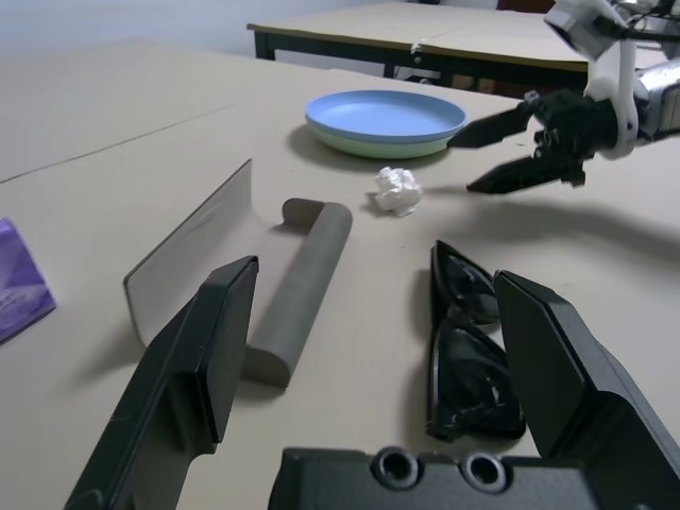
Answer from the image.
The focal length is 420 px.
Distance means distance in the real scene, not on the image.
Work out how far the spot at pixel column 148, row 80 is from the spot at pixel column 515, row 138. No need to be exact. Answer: It comes to 62 cm.
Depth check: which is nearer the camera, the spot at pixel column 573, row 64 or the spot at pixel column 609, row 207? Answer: The spot at pixel column 609, row 207.
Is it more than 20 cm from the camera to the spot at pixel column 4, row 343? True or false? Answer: true
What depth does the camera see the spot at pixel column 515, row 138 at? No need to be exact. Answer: Roughly 54 cm.
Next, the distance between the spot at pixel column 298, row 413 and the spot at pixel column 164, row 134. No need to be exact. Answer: About 44 cm.
